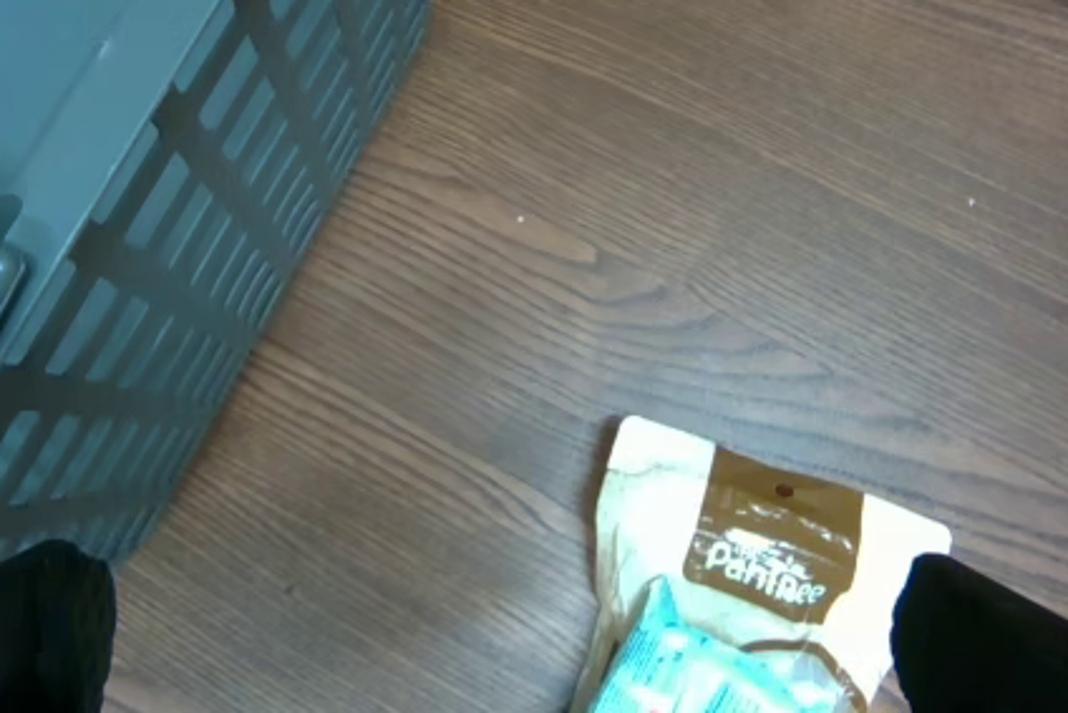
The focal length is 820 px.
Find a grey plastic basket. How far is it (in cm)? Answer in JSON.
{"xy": [51, 49], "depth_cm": 42.7}
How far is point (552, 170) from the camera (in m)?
0.433
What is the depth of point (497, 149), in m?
0.434
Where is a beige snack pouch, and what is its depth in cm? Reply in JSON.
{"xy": [756, 555], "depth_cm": 35.5}
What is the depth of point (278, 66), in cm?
25.0
